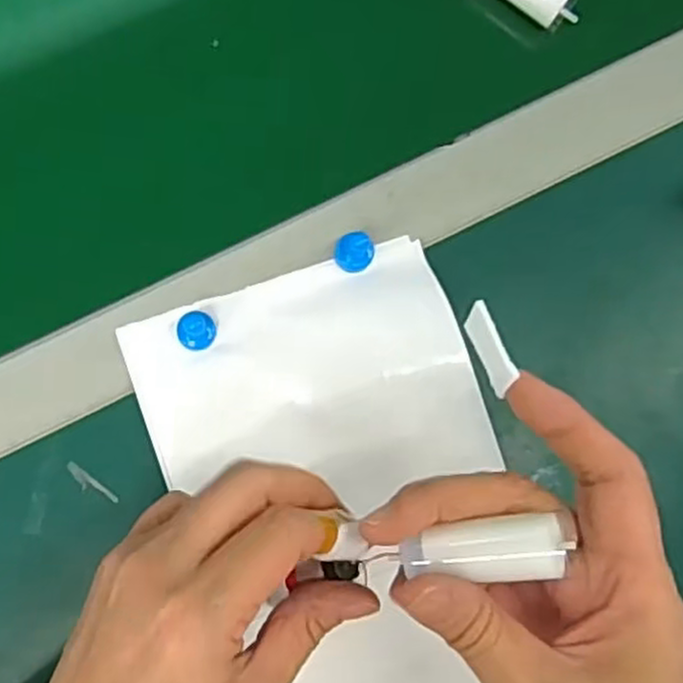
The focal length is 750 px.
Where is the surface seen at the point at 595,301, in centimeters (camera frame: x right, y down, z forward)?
(12.5, -1.9, 39.1)

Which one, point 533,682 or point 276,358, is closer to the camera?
point 533,682

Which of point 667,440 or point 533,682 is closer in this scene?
point 533,682

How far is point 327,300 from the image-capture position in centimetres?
37.1

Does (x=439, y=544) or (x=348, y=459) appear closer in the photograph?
(x=439, y=544)

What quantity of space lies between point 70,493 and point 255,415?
0.095m

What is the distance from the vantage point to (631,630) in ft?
0.734

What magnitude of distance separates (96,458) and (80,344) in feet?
0.182

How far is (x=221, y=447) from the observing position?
35.2 centimetres

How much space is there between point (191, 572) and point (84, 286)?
1.007 ft

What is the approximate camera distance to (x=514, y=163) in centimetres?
39.8

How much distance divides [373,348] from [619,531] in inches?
6.25

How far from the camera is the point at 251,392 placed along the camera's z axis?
36.0cm

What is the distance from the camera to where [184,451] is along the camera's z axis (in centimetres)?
34.7

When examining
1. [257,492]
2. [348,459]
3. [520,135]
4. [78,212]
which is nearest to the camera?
[257,492]

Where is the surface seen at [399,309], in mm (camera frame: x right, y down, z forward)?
(27, -14, 367)

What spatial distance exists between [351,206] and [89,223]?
189 mm

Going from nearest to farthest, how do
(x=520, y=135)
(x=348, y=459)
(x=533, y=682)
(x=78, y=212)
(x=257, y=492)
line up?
1. (x=533, y=682)
2. (x=257, y=492)
3. (x=348, y=459)
4. (x=520, y=135)
5. (x=78, y=212)

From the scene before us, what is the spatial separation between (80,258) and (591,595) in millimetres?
370

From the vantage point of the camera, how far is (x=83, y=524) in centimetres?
33.7

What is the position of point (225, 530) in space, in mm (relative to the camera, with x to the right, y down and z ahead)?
(-38, 62, 239)

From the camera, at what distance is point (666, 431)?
383 mm

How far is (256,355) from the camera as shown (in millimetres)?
364
